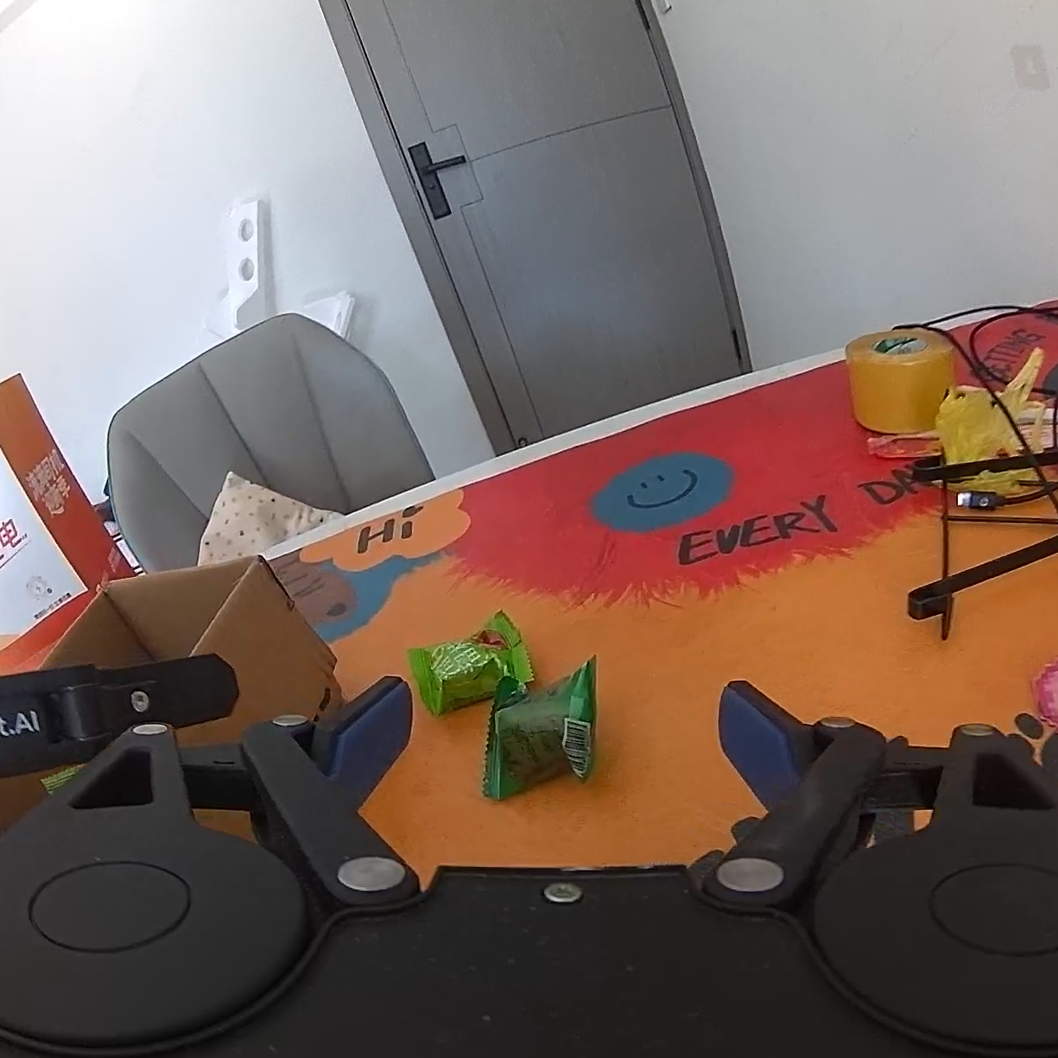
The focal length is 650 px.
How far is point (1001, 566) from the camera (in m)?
0.253
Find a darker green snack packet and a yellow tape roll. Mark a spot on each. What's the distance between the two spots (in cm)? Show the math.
Darker green snack packet: at (541, 738), depth ≈ 25.1 cm
Yellow tape roll: at (901, 370), depth ≈ 36.4 cm
Offset in the image plane ≈ 29.2 cm
Depth offset = 36.4 - 25.1 = 11.3 cm
Distance = √(offset in the image plane² + depth offset²) = √(29.2² + 11.3²) = 31.3 cm
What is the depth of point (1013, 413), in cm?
30.5
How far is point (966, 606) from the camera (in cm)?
25.9
